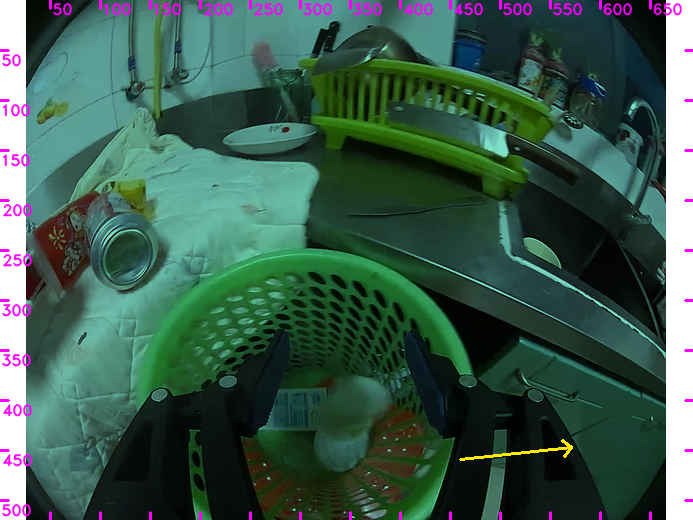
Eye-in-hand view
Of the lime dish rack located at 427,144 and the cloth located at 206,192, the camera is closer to the cloth.
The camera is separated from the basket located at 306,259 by 243 mm.
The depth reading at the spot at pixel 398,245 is 227 mm.
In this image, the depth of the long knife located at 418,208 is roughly 280 mm.
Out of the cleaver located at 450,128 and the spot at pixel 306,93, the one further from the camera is the spot at pixel 306,93.
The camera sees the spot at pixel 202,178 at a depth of 296 mm.
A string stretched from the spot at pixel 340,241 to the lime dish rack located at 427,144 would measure 218 mm.
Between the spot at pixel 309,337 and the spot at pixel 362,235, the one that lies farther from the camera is the spot at pixel 309,337.
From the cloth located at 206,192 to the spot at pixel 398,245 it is 237 mm.
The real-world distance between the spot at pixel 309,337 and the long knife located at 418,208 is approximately 219 mm.
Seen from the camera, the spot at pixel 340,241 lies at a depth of 246 mm.
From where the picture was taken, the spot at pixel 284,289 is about 262 mm away.
